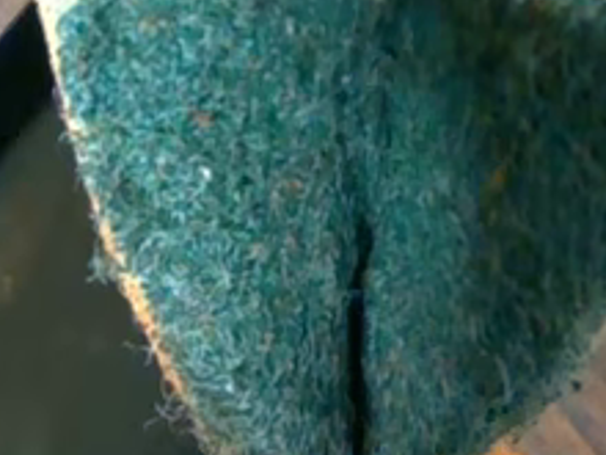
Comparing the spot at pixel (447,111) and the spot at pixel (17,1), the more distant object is the spot at pixel (17,1).
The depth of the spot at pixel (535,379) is three inches.
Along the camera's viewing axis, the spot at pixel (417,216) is three inches out.
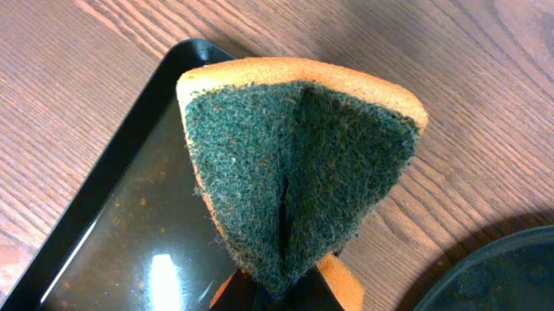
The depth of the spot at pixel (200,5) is eleven inches.
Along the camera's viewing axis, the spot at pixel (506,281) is eleven inches out.
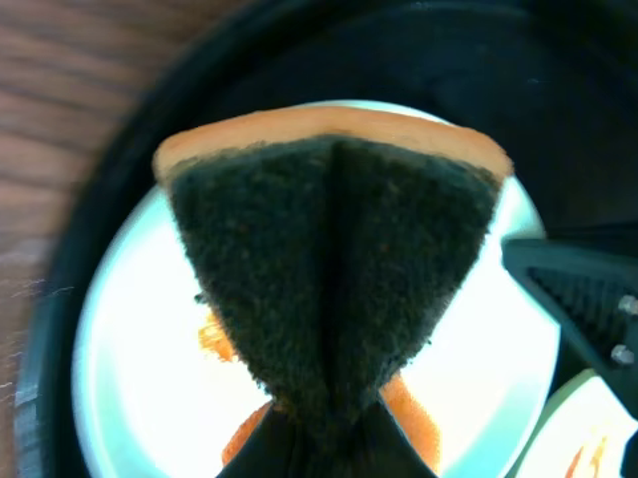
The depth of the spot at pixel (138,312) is six inches.
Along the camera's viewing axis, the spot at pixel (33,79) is six inches out.
